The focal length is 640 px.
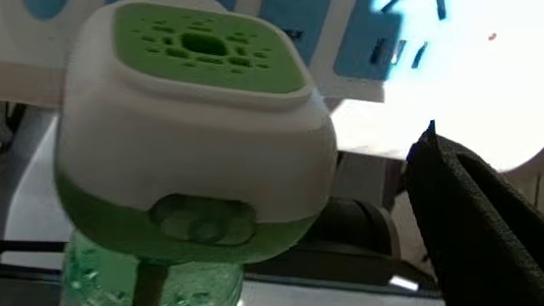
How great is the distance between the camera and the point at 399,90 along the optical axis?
20.3cm

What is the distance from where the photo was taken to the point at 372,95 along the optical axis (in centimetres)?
20.3

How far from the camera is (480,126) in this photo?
0.225 meters

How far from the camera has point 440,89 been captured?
0.207 m

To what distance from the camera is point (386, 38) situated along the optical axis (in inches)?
7.48

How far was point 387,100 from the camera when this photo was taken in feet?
0.673
